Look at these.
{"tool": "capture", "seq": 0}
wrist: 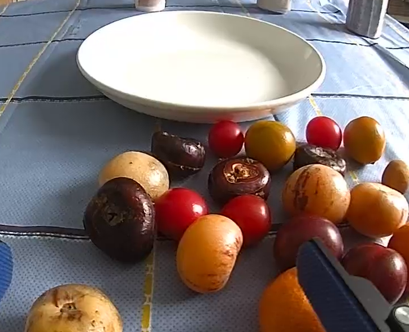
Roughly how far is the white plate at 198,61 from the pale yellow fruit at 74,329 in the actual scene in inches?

12.9 in

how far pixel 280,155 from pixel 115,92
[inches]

5.3 in

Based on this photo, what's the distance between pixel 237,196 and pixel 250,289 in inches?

2.4 in

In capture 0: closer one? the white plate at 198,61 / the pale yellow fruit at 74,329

the pale yellow fruit

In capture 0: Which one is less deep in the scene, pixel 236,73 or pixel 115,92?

pixel 115,92

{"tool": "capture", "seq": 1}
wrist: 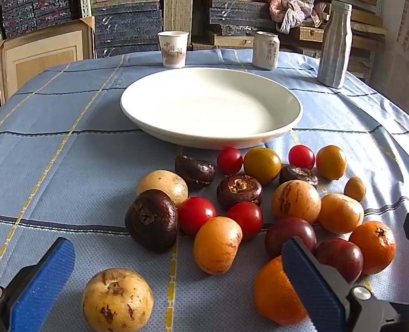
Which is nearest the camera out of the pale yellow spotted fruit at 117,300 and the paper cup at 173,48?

the pale yellow spotted fruit

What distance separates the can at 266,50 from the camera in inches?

21.8 in

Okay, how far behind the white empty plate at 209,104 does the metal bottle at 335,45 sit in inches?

3.5 in

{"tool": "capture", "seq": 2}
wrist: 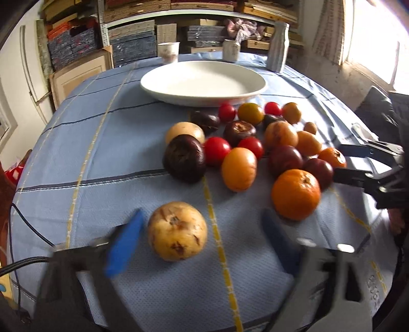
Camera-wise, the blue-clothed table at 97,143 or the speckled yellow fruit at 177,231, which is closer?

the speckled yellow fruit

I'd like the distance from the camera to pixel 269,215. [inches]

3.6 in

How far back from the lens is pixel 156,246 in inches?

3.4 in

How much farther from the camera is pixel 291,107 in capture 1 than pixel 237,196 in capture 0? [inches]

5.1 in

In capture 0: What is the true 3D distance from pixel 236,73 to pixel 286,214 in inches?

7.6 in

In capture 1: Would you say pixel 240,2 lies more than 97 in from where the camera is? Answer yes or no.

no

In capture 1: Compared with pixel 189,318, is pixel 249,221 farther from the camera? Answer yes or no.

yes

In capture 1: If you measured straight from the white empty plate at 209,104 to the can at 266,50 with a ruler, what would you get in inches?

11.3 in

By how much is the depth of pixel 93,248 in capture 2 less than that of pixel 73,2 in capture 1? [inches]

41.0 in

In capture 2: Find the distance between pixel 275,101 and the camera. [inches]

11.3 in

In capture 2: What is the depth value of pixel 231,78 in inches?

13.2 in

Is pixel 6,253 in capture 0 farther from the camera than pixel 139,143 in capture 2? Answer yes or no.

no

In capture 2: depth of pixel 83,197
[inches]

5.6 in

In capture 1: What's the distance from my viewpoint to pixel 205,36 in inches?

55.1 in

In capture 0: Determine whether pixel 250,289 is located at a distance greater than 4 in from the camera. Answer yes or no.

yes

